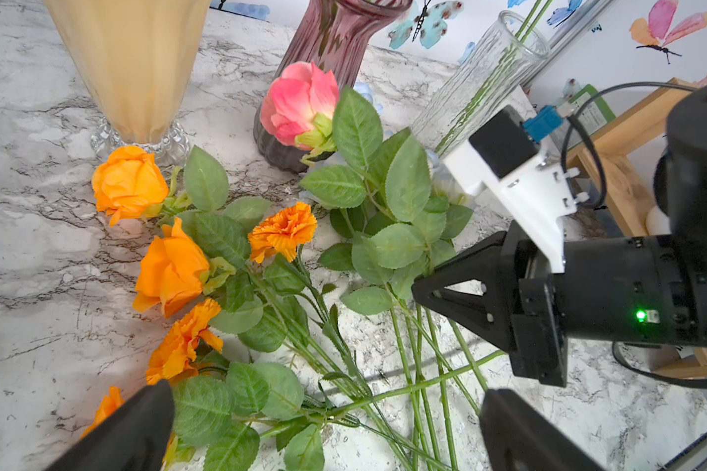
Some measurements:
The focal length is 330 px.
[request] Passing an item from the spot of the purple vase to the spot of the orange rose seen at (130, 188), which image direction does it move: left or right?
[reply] left
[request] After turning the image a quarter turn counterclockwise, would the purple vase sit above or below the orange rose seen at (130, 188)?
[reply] above
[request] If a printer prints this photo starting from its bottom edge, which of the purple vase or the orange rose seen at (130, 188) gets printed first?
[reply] the orange rose
